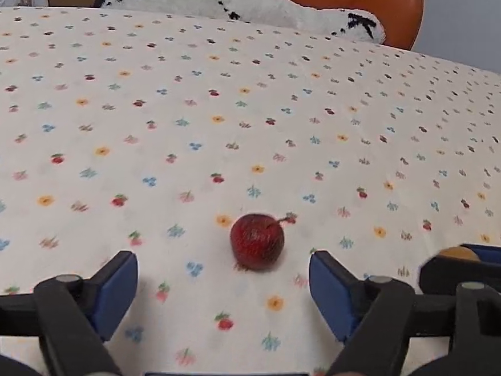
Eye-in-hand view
Compared with 1 cm, is the small red fruit at (257, 241) wider? (yes/no)

yes

What vertical direction in the picture is the small red fruit at (257, 241) from the fluffy white cushion at (242, 4), up or down?

down

Destination is the fluffy white cushion at (242, 4). Moving the small red fruit at (257, 241) there: closer to the camera or farther from the camera?

farther

